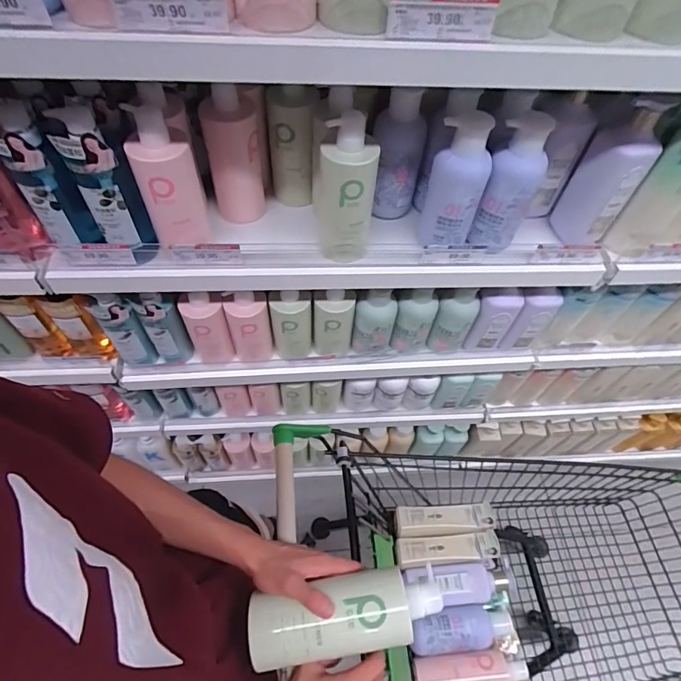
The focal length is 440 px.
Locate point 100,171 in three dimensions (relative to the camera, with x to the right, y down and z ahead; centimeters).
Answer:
(-29.4, -20.7, 54.1)

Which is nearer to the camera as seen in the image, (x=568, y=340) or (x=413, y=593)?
(x=413, y=593)

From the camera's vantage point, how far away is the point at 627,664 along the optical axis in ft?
3.019

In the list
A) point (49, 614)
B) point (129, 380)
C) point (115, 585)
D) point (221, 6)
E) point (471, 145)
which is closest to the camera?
point (49, 614)

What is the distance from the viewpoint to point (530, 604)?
3.299ft

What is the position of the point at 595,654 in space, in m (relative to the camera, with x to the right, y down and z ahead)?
(0.546, 0.673, 0.950)

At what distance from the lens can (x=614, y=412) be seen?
1307mm

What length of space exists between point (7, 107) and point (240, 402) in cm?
79.3

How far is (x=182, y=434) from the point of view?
117.8 cm

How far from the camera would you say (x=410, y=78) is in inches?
17.12

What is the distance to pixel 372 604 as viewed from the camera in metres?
0.496

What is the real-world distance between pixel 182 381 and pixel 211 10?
26.70 inches

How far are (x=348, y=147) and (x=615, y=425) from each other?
1236mm

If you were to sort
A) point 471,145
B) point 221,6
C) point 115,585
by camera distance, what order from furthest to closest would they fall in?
point 471,145 > point 221,6 > point 115,585

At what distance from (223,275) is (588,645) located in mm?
1083

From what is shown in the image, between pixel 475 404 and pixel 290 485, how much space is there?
73.4 centimetres

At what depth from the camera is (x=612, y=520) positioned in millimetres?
1056

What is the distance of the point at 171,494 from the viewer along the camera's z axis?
0.499 metres

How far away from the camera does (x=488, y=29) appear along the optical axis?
44.1cm

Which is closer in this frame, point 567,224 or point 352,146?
point 352,146

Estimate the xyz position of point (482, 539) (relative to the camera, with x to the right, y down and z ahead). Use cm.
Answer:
(31.7, 44.3, 98.6)

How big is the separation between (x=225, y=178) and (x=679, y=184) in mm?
675
